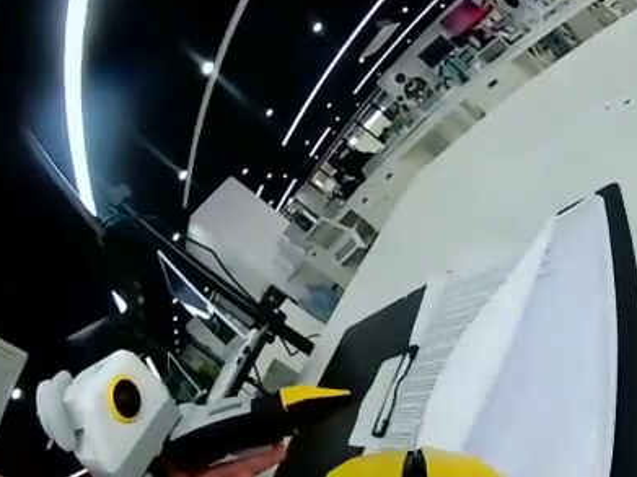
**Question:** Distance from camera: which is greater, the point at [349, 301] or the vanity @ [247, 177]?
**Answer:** Vanity not visible

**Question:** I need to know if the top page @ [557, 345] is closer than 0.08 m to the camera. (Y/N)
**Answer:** N

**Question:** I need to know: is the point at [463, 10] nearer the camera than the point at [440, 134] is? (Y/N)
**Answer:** N

